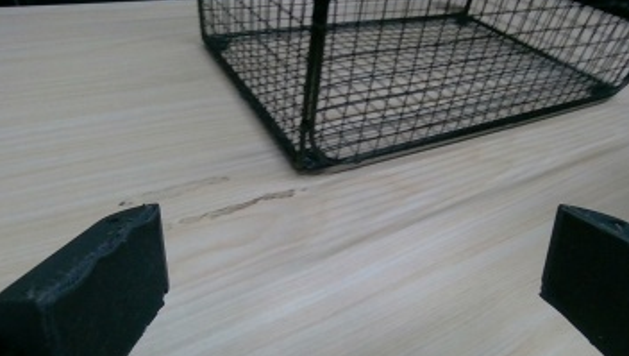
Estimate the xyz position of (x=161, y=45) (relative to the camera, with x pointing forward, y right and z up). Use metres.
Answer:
(0.352, -0.136, 0.118)

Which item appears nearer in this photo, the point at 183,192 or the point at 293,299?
the point at 293,299

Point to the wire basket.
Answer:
(424,65)

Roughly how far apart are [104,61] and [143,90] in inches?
2.48

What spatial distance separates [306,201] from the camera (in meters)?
0.217

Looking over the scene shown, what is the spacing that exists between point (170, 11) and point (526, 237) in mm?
403

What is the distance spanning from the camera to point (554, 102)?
33.1cm

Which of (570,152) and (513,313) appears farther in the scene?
(570,152)

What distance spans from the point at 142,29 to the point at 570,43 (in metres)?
0.477

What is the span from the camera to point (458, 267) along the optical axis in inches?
7.45

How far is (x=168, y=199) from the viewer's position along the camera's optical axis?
0.685 ft

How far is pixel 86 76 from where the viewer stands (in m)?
0.301

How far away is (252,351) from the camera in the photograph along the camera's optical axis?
5.88 inches

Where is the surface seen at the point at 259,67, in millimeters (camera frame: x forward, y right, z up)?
(330, -46, 93)

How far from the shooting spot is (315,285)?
0.574 ft

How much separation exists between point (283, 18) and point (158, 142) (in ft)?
0.787

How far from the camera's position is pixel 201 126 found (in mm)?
263

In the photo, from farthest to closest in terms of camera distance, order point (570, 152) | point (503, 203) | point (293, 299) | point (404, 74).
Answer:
1. point (404, 74)
2. point (570, 152)
3. point (503, 203)
4. point (293, 299)
